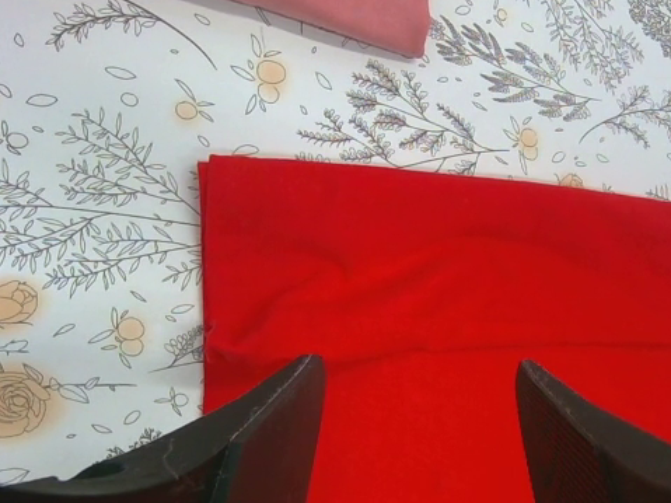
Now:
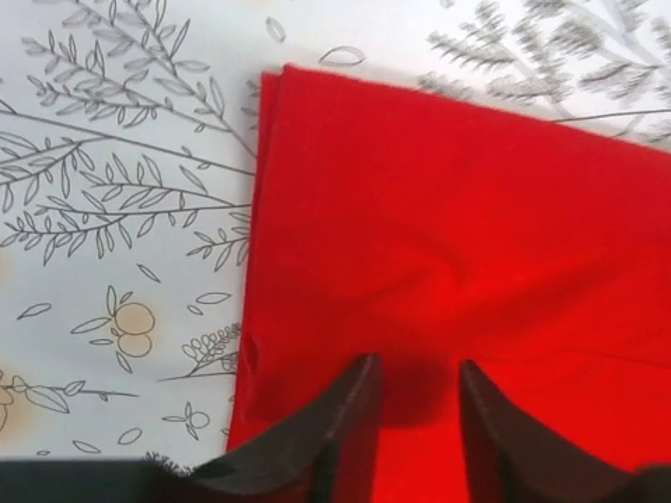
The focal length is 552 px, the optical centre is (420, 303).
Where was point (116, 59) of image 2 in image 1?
[111, 168]
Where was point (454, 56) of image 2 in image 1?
[315, 141]
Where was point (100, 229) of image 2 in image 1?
[105, 270]
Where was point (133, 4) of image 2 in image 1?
[119, 138]
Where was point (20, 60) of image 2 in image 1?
[55, 176]
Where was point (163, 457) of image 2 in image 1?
[157, 432]
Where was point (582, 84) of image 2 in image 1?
[401, 146]
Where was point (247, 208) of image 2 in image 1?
[198, 246]
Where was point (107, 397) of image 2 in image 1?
[114, 388]
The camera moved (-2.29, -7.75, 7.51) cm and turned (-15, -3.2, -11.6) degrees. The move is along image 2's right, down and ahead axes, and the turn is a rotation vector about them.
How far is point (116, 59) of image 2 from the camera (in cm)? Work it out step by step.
Same point in image 1: (111, 168)
Lens distortion: small
Without the rotation = (111, 168) rotated by (15, 3.2, 11.6) degrees = (167, -57)
Parallax in y = -57 - 59 = -116 px
Pixels from centre = -57 - 303 = -360 px
Depth = (focal length * move down - pixels from centre * move ahead) / parallax = (552 * (-7.75) - (-360) * 7.51) / (-116) = (-4278 - (-2703.6)) / (-116) = -1574.4 / (-116) = 13.6 cm
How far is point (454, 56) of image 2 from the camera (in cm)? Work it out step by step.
Same point in image 1: (315, 141)
Lens distortion: small
Without the rotation = (315, 141) rotated by (15, 3.2, 11.6) degrees = (390, -48)
Parallax in y = -48 - 56 = -104 px
Pixels from centre = -48 - 303 = -351 px
Depth = (focal length * move down - pixels from centre * move ahead) / parallax = (552 * (-7.75) - (-351) * 7.51) / (-104) = (-4278 - (-2636.01)) / (-104) = -1641.99 / (-104) = 15.8 cm
